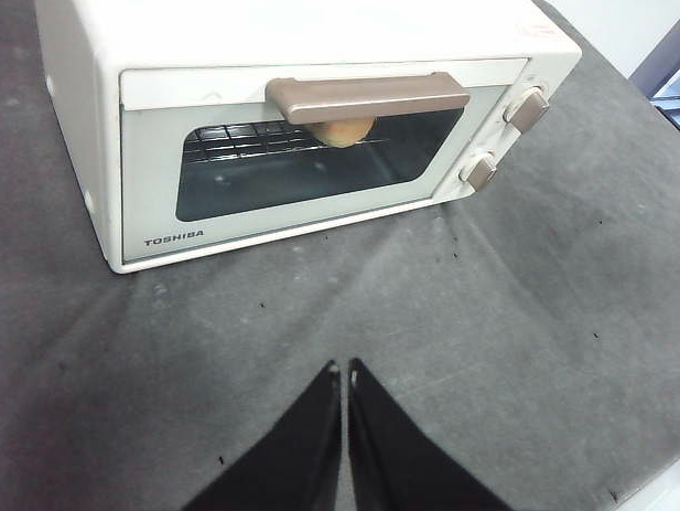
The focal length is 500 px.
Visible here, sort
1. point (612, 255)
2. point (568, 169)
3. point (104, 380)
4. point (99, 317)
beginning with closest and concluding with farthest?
point (104, 380) < point (99, 317) < point (612, 255) < point (568, 169)

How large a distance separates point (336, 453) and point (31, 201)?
0.396 m

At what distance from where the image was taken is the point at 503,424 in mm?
423

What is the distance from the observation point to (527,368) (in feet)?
1.531

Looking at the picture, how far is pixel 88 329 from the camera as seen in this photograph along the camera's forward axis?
0.357 metres

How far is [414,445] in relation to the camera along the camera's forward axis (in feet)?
0.263

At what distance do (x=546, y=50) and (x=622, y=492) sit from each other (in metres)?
0.367

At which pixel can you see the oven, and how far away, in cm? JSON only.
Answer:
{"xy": [150, 177], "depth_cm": 29.7}

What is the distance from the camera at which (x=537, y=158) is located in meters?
0.688

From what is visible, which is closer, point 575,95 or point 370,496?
point 370,496

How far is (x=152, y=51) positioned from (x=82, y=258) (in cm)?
21.3

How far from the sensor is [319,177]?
1.609ft

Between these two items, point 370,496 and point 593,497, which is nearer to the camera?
point 370,496

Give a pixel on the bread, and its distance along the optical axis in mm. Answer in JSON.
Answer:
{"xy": [346, 131], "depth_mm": 378}

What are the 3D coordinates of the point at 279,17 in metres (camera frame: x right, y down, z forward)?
(-0.034, -0.134, 0.283)

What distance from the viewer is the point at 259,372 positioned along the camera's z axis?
0.379 meters

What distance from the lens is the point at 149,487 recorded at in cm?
31.3

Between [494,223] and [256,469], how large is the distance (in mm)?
541

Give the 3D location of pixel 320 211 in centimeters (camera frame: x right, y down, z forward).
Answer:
(-1.7, -3.8, 43.1)
